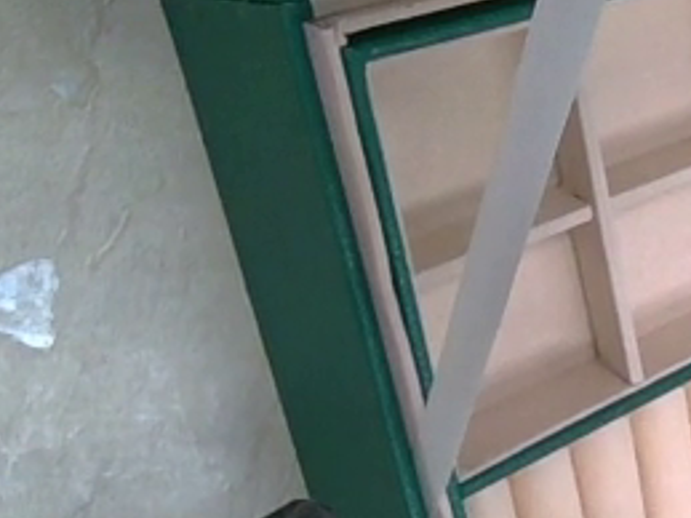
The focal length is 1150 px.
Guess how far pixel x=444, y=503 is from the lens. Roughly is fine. Roughly 22 centimetres
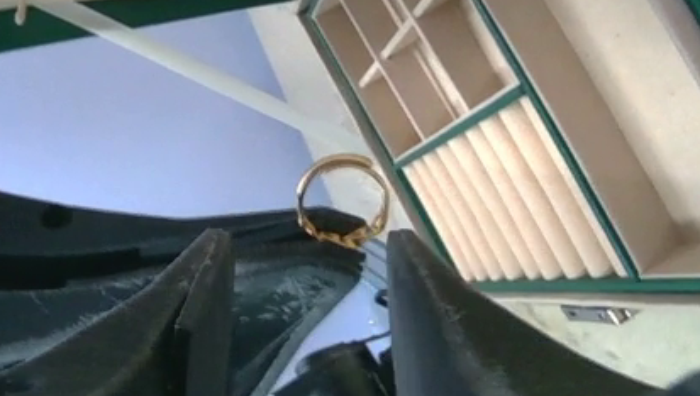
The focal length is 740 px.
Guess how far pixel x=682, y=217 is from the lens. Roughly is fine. Roughly 21 centimetres
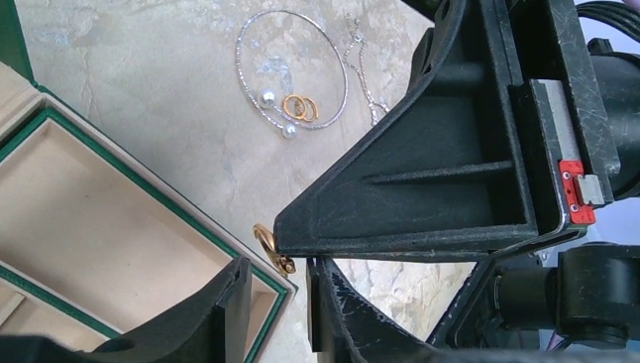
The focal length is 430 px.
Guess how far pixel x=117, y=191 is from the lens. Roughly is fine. Roughly 21 centimetres
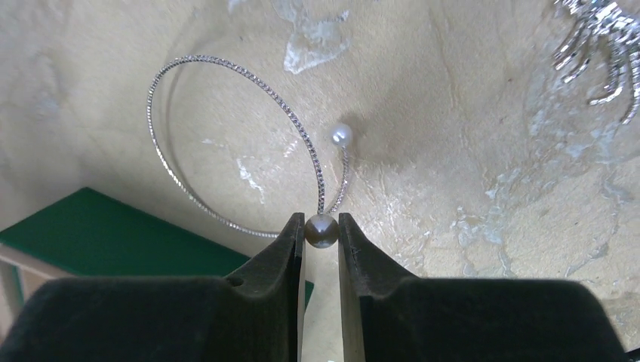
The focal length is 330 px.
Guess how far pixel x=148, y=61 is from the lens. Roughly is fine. Roughly 17 centimetres
